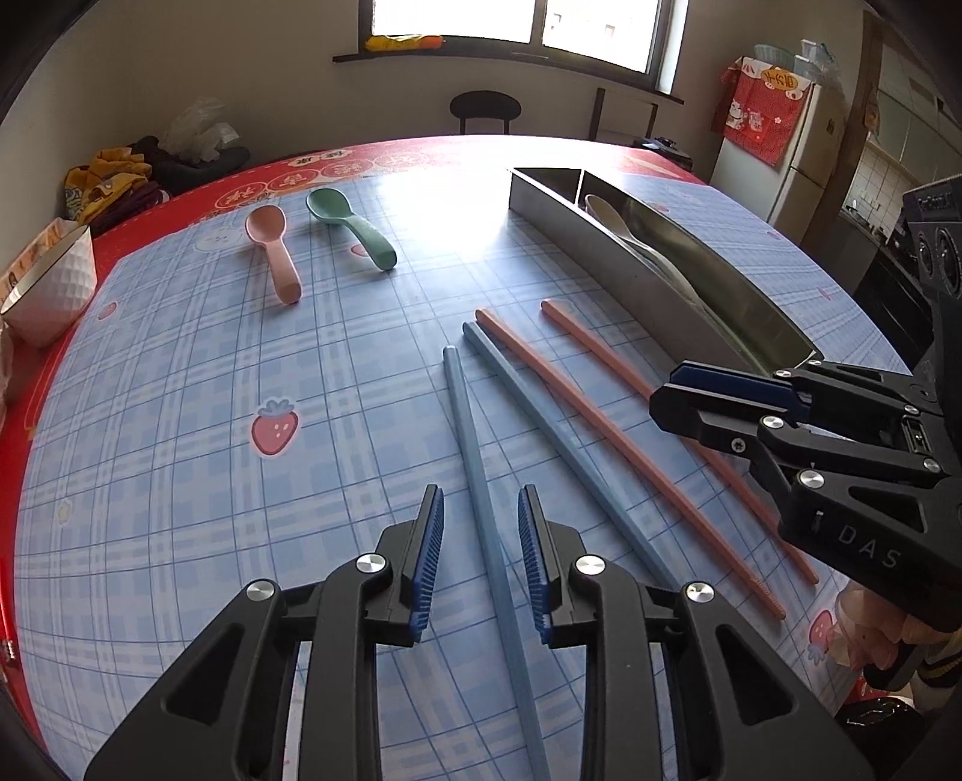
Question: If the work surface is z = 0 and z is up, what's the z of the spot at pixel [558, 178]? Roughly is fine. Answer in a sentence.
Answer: It's 29 millimeters up.

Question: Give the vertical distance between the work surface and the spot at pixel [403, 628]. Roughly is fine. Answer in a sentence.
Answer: Its height is 53 millimeters.

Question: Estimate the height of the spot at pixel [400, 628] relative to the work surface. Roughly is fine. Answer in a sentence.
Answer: Its height is 53 millimeters.

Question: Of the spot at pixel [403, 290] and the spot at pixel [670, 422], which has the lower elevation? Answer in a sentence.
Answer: The spot at pixel [403, 290] is lower.

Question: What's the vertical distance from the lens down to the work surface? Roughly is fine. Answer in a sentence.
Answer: The camera is at 133 millimeters.

